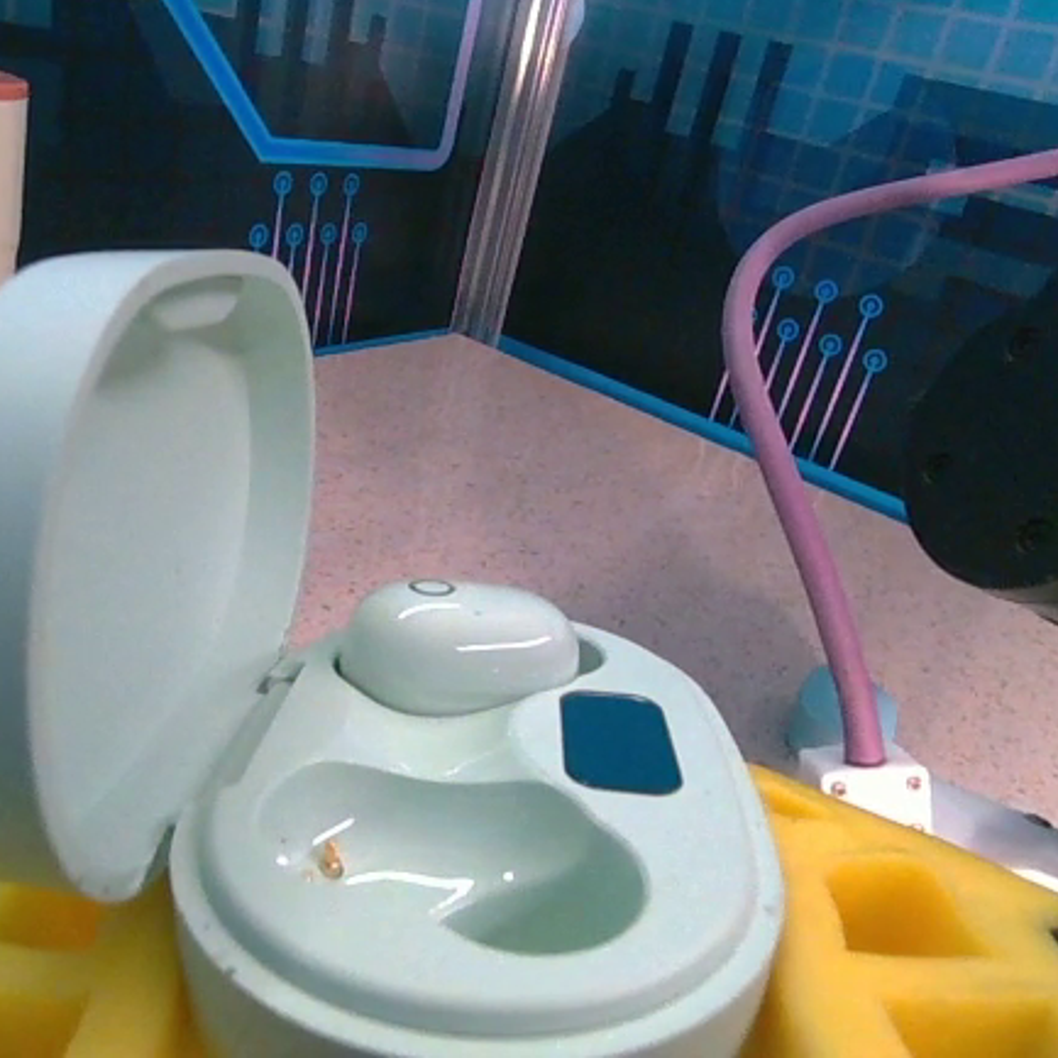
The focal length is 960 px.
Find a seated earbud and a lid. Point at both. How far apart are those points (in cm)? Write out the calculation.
Seated earbud: at (431, 648), depth ≈ 7.9 cm
Lid: at (94, 543), depth ≈ 6.3 cm
Gap in the image plane ≈ 2.4 cm
Depth gap = 7.9 − 6.3 = 1.6 cm
Straight-line distance = √(gap in the image plane² + depth gap²) = √(2.4² + 1.6²) = 2.9 cm
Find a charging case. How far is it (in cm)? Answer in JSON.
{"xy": [529, 875], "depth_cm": 6.1}
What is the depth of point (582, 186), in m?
0.865
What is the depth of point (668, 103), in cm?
80.3
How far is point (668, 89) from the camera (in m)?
0.800
